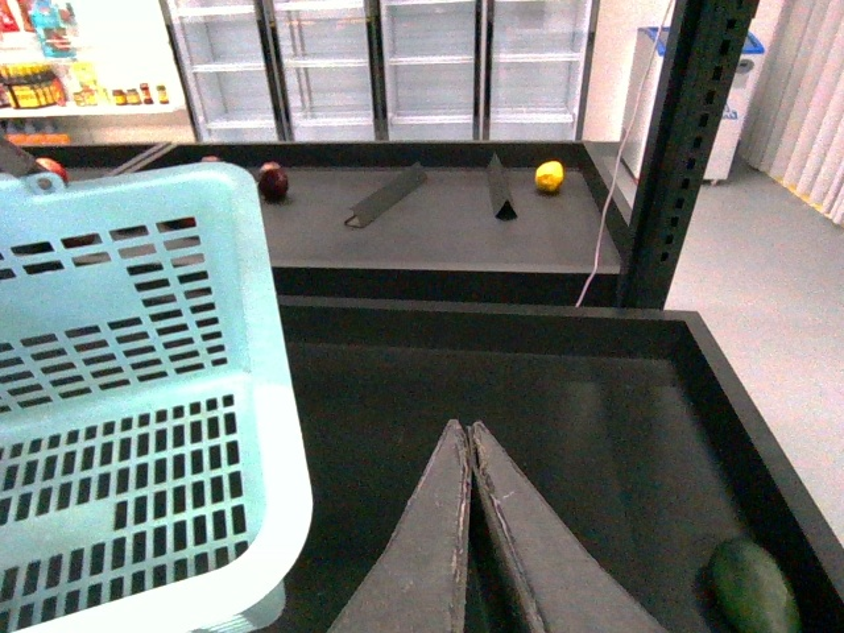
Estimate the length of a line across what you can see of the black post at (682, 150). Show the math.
Physical span ~ 7.2 cm
Opposite edges: (648, 140), (707, 158)
Apparent span = sqrt((707 - 648)**2 + (158 - 140)**2) = 62 px
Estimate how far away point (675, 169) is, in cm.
63.0
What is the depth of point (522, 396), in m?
0.69
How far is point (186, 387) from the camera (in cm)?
45.4
